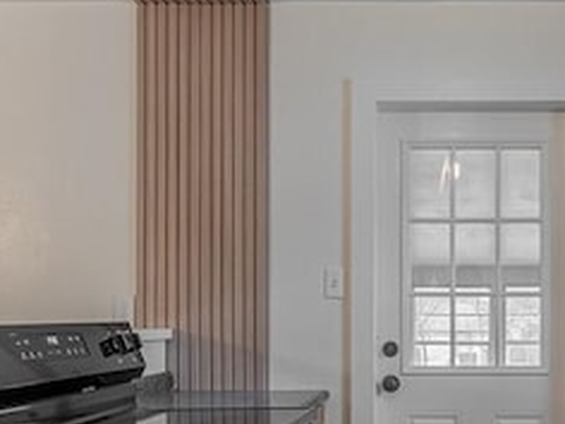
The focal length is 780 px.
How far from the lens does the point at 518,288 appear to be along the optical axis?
9.63 feet

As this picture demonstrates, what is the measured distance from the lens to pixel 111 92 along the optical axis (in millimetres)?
3275

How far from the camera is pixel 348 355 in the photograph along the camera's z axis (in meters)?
2.93

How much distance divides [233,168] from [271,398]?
91 cm

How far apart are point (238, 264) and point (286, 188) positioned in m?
0.34

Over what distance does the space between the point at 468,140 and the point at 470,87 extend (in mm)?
207

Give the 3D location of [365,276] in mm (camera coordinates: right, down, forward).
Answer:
(310, 240, 2927)

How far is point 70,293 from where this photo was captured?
3220 millimetres

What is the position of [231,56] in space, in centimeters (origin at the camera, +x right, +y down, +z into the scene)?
(-16, -57, 316)

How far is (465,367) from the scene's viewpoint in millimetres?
2929

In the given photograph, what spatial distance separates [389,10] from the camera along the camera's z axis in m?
3.08

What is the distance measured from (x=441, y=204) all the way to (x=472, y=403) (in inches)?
31.1

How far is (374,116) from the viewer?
3.02 metres

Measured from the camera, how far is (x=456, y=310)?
9.76ft

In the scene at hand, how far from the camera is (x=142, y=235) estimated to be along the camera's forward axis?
10.4 ft

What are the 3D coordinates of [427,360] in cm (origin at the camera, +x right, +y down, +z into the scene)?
(56, 58, 297)

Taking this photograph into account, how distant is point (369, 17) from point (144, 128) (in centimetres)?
94

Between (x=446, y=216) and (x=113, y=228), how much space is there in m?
1.26
